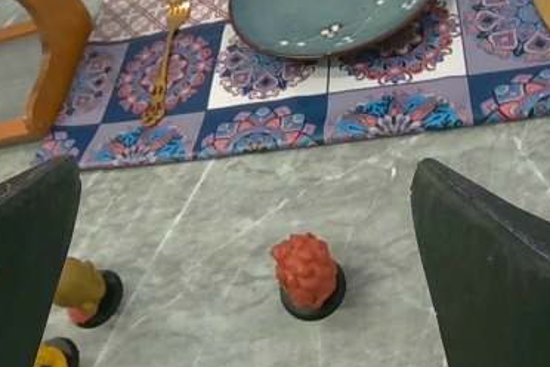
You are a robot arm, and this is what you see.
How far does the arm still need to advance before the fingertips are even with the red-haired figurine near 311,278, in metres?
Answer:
Approximately 0.062 metres.
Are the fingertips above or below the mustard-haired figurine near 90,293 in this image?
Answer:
The fingertips appear above the mustard-haired figurine near 90,293 in the image.
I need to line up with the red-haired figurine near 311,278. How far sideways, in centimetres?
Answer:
Estimate: 3.5 centimetres right.
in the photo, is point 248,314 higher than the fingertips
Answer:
No.
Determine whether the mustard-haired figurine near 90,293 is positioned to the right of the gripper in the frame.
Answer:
No
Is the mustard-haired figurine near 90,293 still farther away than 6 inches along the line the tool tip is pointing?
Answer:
No
